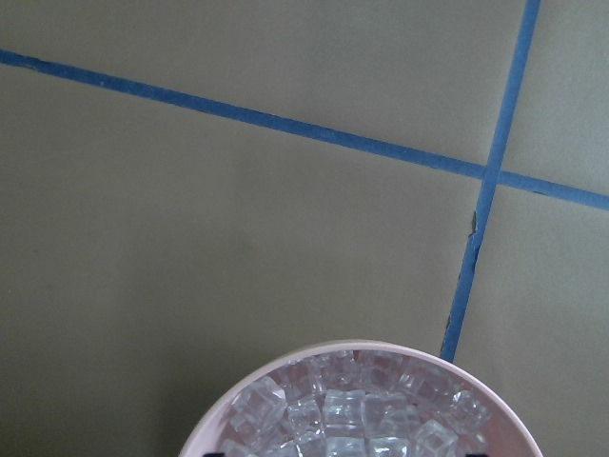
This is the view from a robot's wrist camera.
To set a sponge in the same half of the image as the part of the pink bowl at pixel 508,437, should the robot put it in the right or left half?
right

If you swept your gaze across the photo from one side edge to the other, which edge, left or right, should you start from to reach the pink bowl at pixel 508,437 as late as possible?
left

